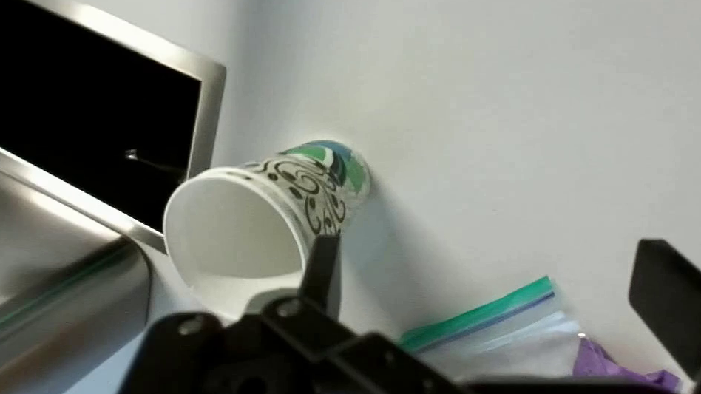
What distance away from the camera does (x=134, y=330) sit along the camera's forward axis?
525 millimetres

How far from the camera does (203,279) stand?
316mm

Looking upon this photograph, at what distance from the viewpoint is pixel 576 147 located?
31.9 centimetres

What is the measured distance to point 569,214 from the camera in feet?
1.101

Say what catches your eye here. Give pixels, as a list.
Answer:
- purple wrapper (605, 367)
- clear bag (509, 345)

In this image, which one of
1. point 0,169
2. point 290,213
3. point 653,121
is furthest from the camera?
point 0,169

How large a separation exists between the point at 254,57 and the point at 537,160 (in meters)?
0.206

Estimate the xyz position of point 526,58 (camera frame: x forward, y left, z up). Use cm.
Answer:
(31.2, -10.3, 8.1)

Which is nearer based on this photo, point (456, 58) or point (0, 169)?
point (456, 58)

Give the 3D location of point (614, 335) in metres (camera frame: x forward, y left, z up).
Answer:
(0.353, -0.177, -0.093)

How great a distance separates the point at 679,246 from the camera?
0.315 metres

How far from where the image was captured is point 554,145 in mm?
324

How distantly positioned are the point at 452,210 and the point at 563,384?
277mm

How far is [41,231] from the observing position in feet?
1.562

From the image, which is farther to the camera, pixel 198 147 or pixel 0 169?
pixel 0 169

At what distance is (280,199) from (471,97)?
0.141 meters

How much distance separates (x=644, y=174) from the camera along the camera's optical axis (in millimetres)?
309
